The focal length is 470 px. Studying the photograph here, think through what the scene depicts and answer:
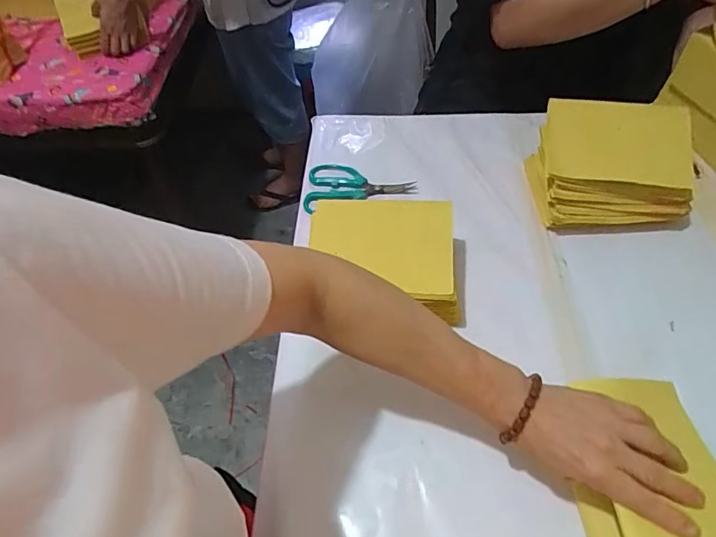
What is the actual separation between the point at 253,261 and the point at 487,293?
0.356m

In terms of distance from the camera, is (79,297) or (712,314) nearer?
(79,297)

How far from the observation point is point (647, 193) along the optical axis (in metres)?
0.541

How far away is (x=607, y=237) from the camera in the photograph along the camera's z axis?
0.590 metres

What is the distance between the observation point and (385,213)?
0.530 m

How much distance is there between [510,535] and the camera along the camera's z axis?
429 mm

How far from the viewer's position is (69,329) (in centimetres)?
18.1

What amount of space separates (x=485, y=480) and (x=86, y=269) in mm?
391

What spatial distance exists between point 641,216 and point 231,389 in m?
1.208

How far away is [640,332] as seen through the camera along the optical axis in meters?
0.519

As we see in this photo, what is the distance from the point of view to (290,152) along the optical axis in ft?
6.234

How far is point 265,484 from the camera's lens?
1.427ft

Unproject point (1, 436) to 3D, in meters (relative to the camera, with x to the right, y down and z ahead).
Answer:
(-0.120, 0.056, 0.162)

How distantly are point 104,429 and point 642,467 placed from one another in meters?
0.362

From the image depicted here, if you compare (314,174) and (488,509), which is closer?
(488,509)

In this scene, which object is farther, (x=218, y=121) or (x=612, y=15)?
(x=218, y=121)

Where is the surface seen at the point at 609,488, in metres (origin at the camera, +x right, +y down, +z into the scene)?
(0.180, 0.156, 0.347)

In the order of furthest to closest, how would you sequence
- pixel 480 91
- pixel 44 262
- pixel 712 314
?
pixel 480 91 > pixel 712 314 > pixel 44 262

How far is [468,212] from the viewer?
62.5cm

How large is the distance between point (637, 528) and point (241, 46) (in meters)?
1.340

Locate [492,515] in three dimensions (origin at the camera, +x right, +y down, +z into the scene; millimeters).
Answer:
(120, 220, 435)

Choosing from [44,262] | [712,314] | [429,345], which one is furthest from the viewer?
[712,314]

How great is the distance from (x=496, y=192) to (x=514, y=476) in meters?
0.356
